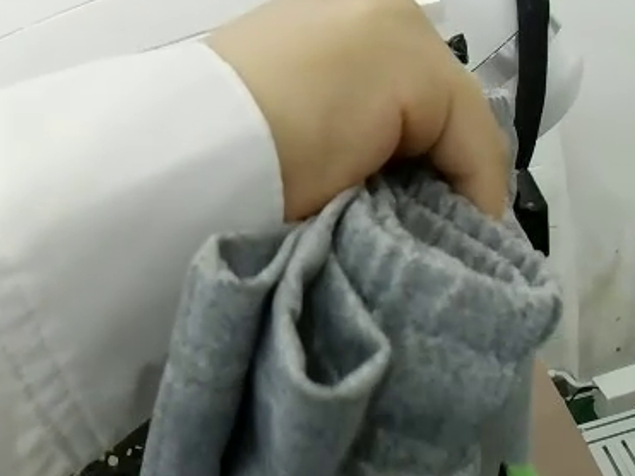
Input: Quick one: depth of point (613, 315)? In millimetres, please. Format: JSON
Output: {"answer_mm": 1773}
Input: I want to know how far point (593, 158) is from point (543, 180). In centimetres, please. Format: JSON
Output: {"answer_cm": 16.7}
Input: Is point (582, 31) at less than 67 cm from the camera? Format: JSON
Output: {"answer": false}
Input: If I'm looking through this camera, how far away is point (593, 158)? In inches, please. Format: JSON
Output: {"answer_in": 64.5}
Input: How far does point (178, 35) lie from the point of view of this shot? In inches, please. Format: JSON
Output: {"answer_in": 63.6}
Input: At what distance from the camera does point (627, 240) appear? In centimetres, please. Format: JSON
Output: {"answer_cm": 170.3}
